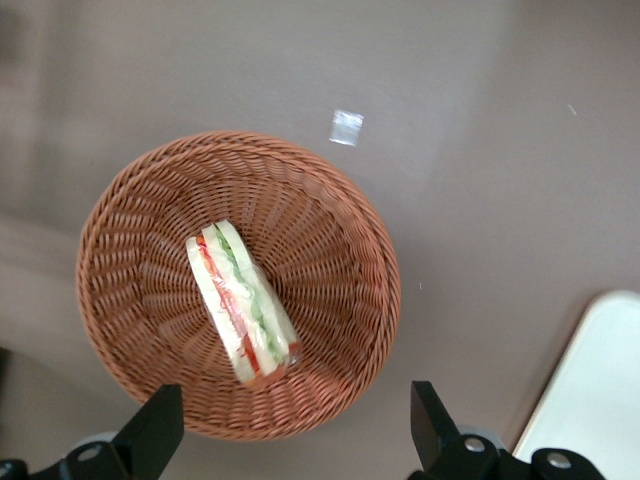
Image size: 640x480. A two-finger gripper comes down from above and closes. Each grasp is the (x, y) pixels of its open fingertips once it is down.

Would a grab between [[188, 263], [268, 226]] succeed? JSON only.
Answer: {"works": false, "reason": "off_balance"}

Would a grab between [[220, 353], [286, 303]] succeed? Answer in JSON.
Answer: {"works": true}

